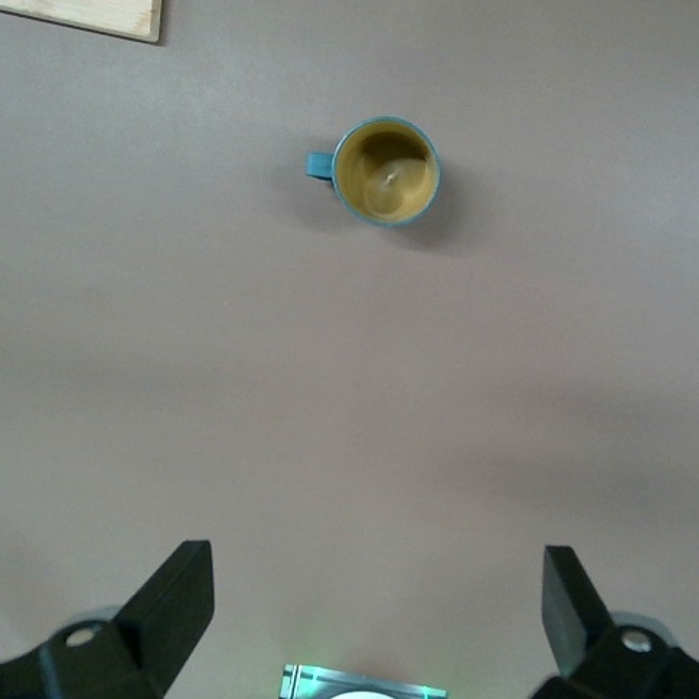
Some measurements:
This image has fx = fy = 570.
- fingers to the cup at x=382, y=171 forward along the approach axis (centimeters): 38.1
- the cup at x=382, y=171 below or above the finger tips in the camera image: above
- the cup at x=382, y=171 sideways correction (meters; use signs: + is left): 0.021
